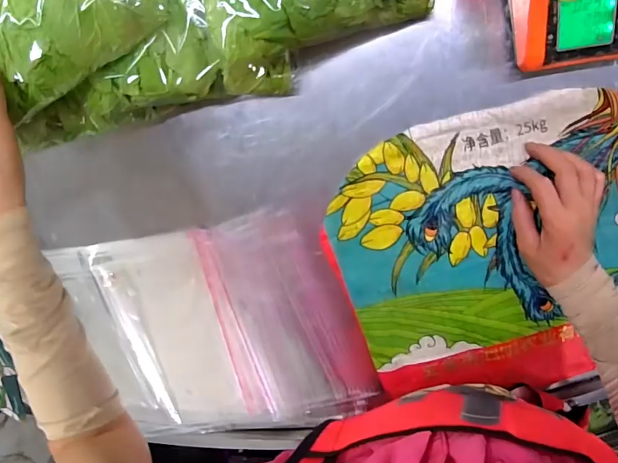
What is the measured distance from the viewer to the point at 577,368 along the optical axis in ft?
1.406

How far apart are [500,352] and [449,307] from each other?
8.5 cm

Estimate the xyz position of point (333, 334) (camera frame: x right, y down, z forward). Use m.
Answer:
(0.027, 0.113, 0.479)

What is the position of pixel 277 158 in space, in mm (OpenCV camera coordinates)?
(-31, -71, 433)

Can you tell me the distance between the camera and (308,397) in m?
0.507

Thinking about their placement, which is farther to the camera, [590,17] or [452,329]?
[452,329]

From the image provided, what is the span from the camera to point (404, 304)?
45.4 centimetres

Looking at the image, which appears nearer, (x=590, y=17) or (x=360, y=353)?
(x=590, y=17)

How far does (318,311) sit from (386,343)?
8.0 centimetres

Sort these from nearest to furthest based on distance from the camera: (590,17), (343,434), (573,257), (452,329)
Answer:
(343,434) < (590,17) < (573,257) < (452,329)

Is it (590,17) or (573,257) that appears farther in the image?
(573,257)

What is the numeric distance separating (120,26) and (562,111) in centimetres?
38.5

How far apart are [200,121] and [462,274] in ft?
1.010

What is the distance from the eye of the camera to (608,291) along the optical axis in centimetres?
34.8

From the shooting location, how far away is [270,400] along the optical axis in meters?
0.515

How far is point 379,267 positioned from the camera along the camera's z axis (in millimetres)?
446

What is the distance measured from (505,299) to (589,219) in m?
0.127

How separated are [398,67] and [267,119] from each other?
0.136 metres

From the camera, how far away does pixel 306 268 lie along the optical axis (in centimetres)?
45.9

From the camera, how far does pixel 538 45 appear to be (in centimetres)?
30.1

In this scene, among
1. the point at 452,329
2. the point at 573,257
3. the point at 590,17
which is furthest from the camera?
the point at 452,329

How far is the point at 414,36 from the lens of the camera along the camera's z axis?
1.225 feet

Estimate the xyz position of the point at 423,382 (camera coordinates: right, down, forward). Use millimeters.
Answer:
(127, 173, 474)
